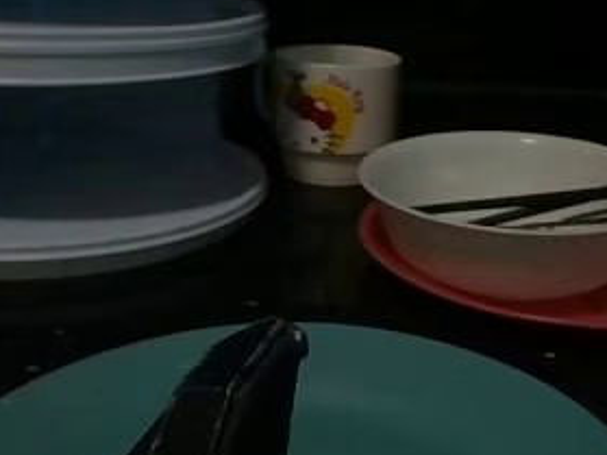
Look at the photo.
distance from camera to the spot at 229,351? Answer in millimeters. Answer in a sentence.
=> The spot at 229,351 has a depth from the camera of 100 millimeters.
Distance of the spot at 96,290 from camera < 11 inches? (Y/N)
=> N.
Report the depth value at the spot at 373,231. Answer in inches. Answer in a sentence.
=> Looking through the camera, the spot at 373,231 is about 17.6 inches away.
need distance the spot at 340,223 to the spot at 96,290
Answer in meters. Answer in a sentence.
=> Measured in 3D, the distance from the spot at 340,223 to the spot at 96,290 is 0.141 meters.
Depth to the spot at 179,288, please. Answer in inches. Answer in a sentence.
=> In this image, the depth of the spot at 179,288 is roughly 16.9 inches.
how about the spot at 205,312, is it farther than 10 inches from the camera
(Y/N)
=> Y.
